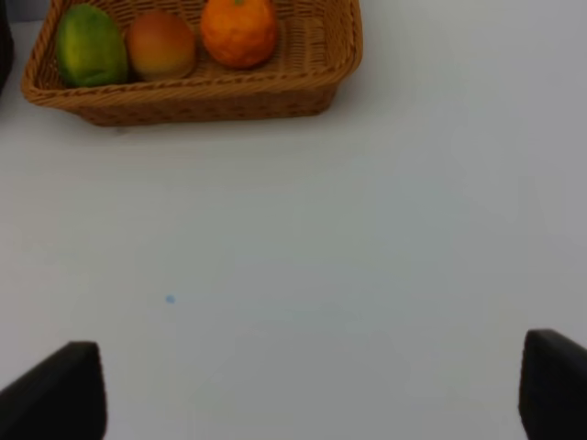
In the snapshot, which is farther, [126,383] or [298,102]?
[298,102]

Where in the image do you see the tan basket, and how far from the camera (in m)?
(203, 102), 0.485 m

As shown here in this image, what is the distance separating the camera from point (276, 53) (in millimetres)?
561

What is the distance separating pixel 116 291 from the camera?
428 mm

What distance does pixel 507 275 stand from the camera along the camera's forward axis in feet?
1.341

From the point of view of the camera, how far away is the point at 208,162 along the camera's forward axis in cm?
49.5

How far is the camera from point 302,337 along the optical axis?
0.394 m

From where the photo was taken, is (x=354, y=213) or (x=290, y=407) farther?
(x=354, y=213)

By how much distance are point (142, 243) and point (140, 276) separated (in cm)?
3.1

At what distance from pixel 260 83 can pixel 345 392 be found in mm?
251

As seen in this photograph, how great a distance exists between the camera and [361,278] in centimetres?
41.7

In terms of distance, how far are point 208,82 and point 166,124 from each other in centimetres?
8.2

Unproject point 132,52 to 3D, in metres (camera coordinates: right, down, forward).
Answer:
(-0.147, -0.158, 0.515)

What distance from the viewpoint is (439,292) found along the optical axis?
0.405 metres

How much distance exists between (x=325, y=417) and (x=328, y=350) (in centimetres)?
4.5

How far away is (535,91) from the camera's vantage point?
0.510 meters

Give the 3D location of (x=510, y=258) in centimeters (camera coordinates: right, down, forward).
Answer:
(16.4, 2.6, 41.7)

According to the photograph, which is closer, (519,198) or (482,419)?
(482,419)
